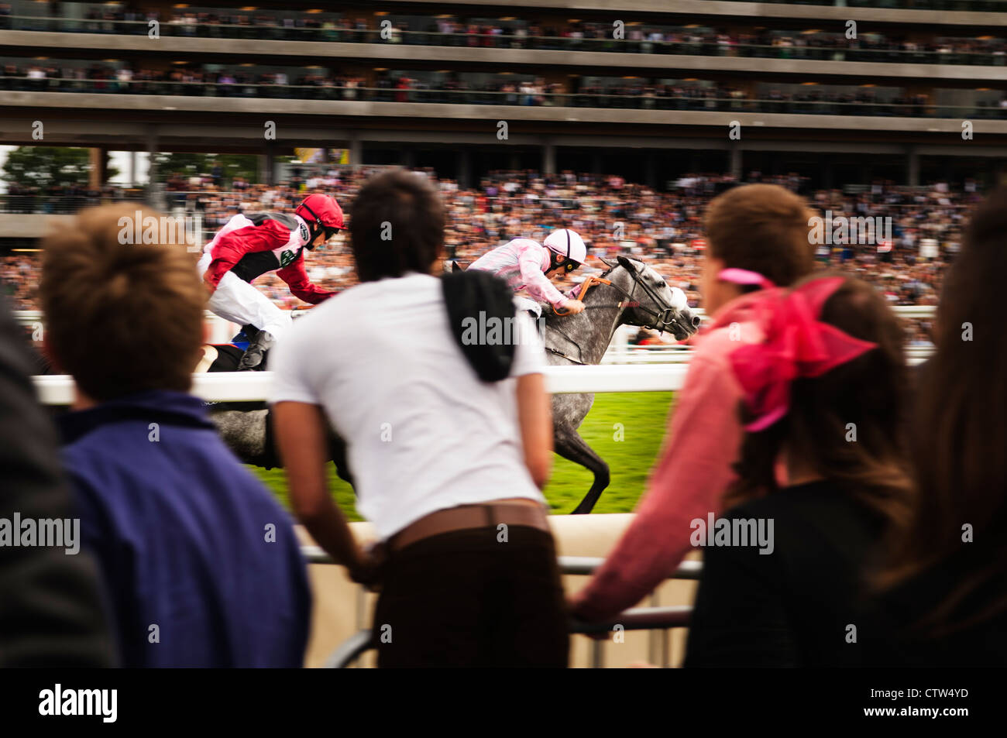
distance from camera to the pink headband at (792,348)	243 centimetres
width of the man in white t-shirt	49 centimetres
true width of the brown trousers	34 centimetres
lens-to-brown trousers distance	274 centimetres
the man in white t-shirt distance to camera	280 centimetres
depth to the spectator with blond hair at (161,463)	236 centimetres
